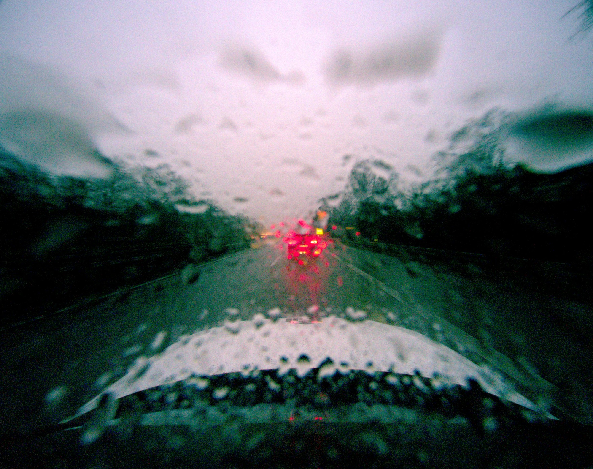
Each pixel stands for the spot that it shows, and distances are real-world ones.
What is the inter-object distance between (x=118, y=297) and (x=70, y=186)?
3.83 meters

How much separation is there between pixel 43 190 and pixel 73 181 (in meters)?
0.72

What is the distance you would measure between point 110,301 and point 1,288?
9.09 feet

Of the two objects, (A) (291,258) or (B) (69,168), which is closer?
(B) (69,168)

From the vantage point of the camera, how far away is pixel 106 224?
7.15 metres

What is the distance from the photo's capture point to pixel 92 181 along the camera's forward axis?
6.94 meters

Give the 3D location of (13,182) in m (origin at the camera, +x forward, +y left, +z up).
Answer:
(6.07, 7.85, 1.38)

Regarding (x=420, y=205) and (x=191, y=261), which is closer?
(x=191, y=261)

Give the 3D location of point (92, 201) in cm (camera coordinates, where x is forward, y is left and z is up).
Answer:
(697, 653, 99)

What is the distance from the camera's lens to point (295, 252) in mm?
11960

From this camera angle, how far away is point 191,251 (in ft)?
46.7

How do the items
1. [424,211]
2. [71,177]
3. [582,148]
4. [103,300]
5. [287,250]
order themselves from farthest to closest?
1. [424,211]
2. [287,250]
3. [71,177]
4. [582,148]
5. [103,300]

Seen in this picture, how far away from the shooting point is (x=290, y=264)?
470 inches

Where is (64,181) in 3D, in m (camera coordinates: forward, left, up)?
(6.54, 6.97, 1.51)

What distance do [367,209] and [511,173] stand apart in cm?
4209

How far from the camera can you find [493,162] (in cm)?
683

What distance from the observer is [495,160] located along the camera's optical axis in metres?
6.82

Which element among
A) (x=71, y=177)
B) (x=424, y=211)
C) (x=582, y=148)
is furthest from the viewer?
(x=424, y=211)

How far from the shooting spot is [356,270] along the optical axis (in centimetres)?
919

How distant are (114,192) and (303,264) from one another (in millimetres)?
8306

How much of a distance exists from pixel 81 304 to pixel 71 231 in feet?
10.0

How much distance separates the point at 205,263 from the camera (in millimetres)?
11686
